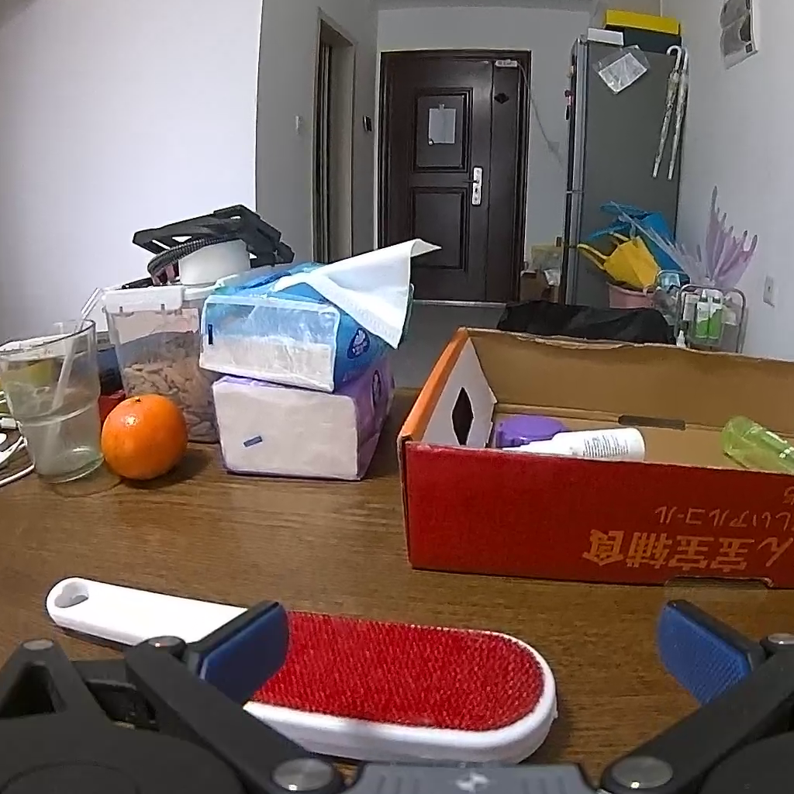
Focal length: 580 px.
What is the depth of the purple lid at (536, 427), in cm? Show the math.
Physical size ~ 4.9 cm
Edge pixels: (494, 435), (560, 424)
Size in pixels = sqrt((560 - 494)**2 + (435 - 424)**2) = 67 px
Distance = focal length * physical size / size in pixels = 580 * 4.9 / 67 = 42.4 cm
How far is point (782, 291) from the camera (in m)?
1.526
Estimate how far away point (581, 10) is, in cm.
339.7
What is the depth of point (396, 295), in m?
0.377
